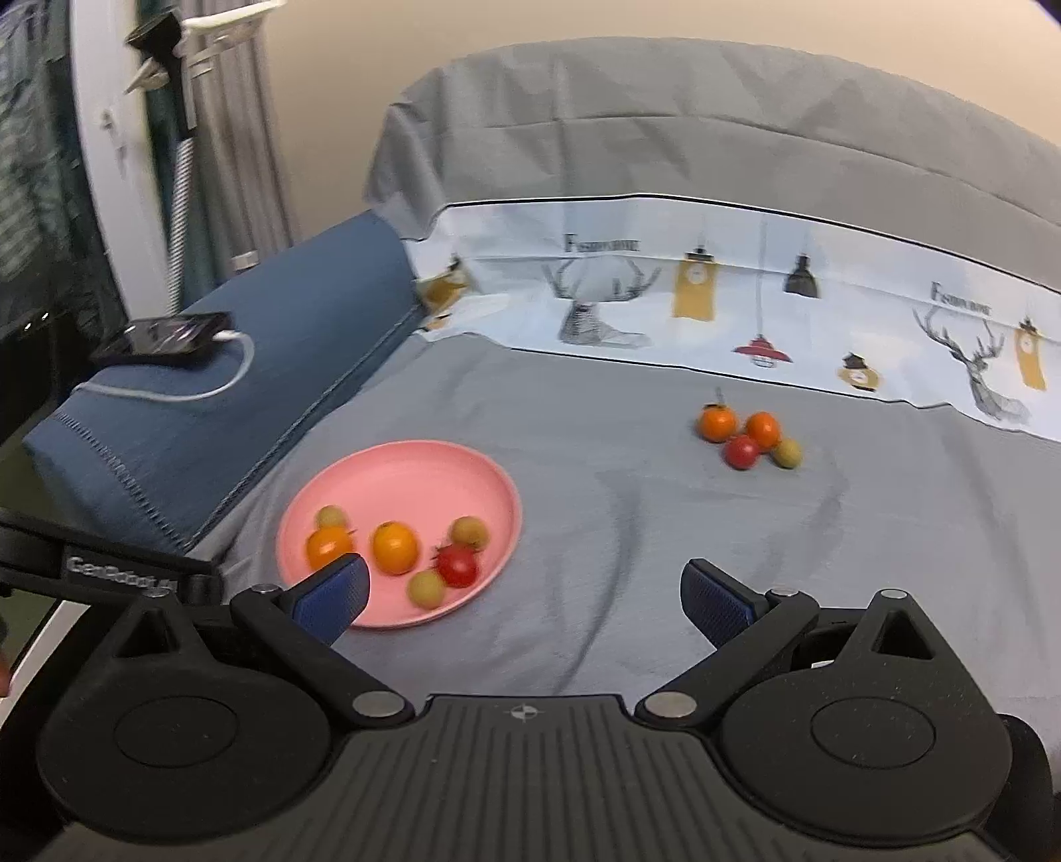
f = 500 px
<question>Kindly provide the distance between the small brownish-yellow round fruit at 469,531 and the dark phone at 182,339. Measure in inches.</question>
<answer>~12 in</answer>
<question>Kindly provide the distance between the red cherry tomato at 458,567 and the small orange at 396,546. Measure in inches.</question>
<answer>~2 in</answer>
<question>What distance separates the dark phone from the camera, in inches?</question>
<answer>~14 in</answer>
